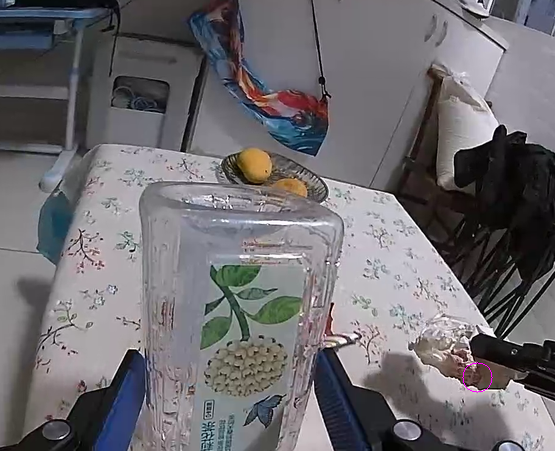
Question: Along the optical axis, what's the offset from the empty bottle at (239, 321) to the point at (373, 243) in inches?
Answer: 15.9 in

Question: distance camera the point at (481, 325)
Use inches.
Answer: 16.6 in

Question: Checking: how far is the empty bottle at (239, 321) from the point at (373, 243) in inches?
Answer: 16.9 in

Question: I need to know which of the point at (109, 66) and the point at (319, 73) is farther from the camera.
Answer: the point at (319, 73)

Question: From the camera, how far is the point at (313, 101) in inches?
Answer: 50.5 in

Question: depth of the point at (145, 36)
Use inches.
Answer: 46.1 in

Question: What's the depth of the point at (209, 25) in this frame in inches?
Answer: 41.4 in

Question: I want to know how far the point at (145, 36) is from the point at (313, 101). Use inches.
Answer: 25.3 in

